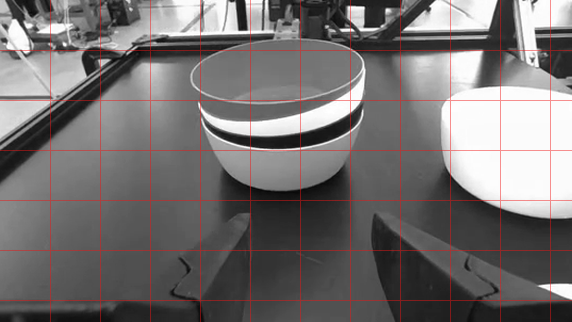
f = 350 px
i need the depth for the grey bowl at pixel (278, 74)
About 39.9 cm
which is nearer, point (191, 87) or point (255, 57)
Point (255, 57)
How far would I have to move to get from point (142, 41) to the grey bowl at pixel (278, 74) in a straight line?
About 47.9 cm
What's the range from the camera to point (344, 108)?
About 28.8 cm
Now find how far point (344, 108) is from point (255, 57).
About 15.2 cm
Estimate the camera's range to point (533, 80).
About 53.7 cm
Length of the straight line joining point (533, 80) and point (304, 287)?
About 51.8 cm
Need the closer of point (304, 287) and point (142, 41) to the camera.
Point (304, 287)
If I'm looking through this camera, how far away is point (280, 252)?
About 27.3 cm
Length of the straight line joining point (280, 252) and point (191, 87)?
About 37.8 cm
